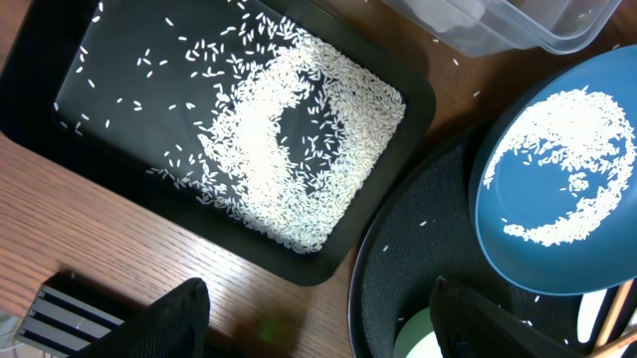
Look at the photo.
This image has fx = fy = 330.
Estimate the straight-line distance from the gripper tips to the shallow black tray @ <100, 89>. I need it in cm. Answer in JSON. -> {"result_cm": 26}
